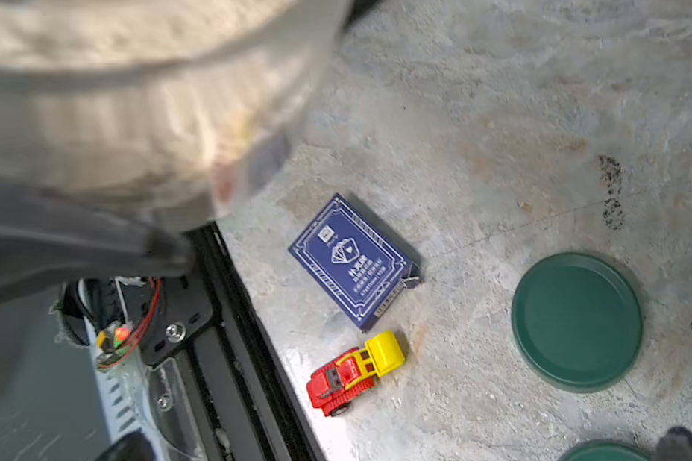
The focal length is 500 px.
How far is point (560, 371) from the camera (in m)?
0.319
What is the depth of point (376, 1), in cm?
51.9
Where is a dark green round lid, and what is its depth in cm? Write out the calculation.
Position in the image: (576, 317)
Edges: (512, 322), (641, 322)
Size in pixels = 641 - 512 = 129 px
Real size ≈ 8.0 cm
Depth = focal length * real size / size in pixels = 500 * 8.0 / 129 = 31.0 cm
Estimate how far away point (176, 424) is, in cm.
38.2
